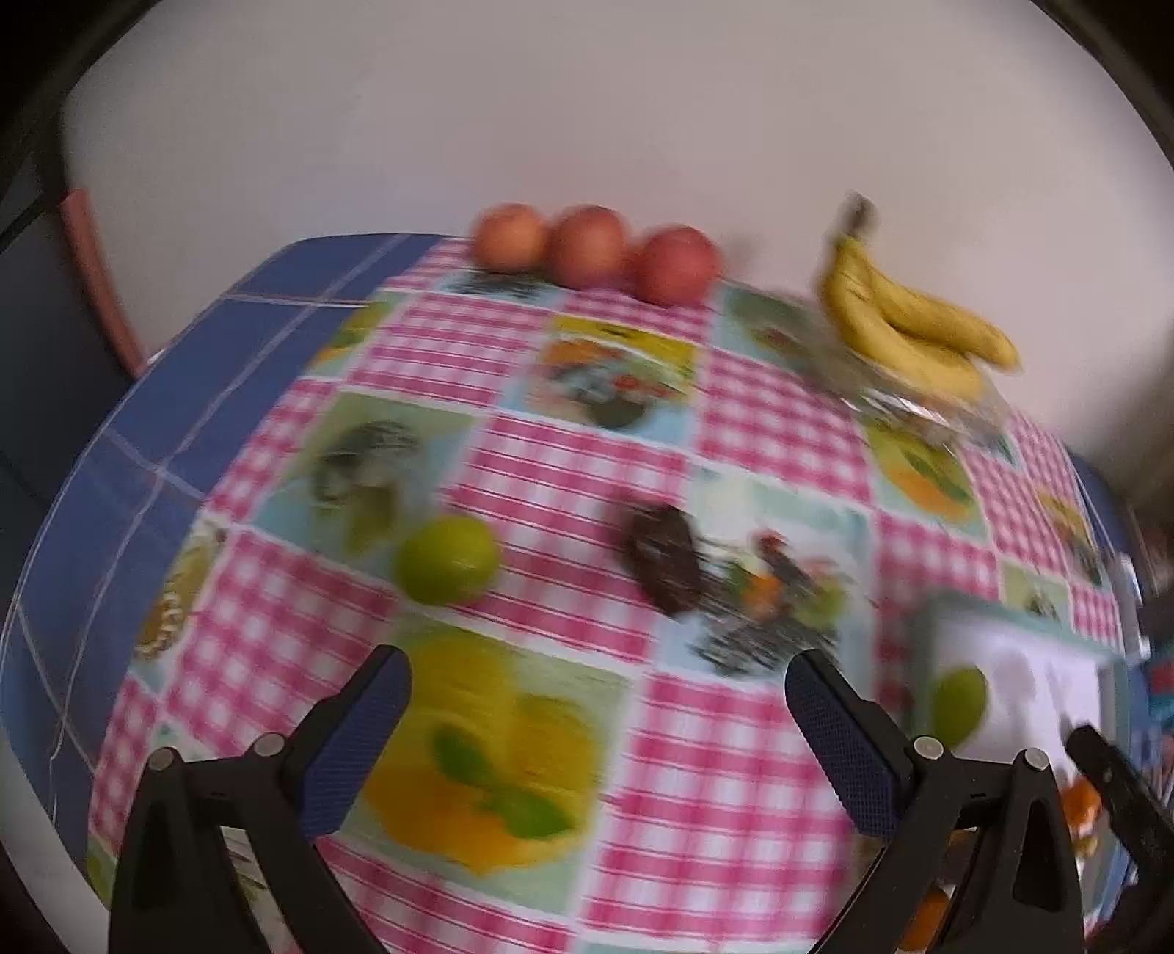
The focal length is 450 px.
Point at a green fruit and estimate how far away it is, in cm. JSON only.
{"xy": [450, 561], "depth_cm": 17.8}
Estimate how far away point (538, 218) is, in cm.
33.4
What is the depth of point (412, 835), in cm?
14.2
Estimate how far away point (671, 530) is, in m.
0.197
